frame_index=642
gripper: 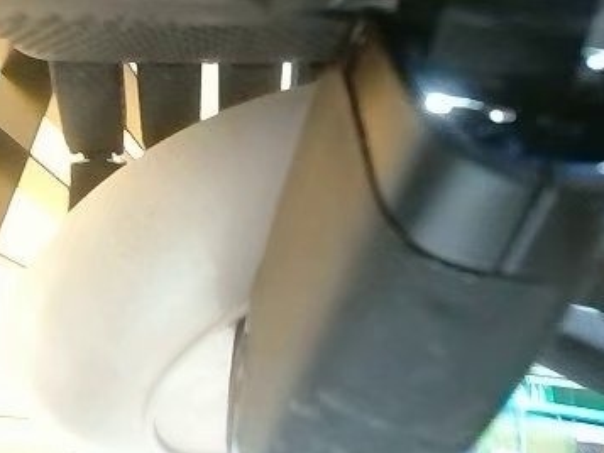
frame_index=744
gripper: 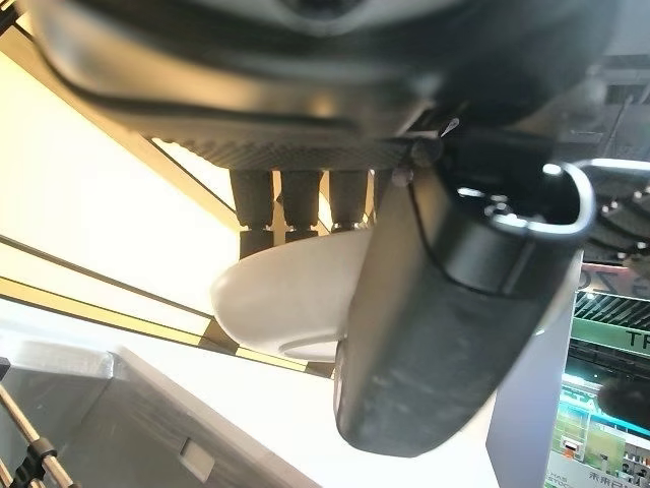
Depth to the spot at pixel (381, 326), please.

~67 millimeters

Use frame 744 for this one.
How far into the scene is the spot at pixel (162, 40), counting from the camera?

~43 millimeters

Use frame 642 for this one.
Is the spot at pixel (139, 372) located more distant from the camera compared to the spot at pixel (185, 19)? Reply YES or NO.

YES

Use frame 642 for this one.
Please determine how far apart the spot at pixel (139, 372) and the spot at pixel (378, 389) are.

~51 millimeters

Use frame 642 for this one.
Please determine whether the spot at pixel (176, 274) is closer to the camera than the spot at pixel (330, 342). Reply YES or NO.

NO

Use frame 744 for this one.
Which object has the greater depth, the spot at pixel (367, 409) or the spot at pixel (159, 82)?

the spot at pixel (367, 409)

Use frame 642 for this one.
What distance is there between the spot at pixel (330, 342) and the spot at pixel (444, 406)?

~19 millimeters

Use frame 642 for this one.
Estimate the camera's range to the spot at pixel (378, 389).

~72 millimeters

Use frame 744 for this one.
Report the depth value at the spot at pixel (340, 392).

~87 millimeters

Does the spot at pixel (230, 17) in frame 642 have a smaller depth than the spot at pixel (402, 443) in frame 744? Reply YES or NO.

YES

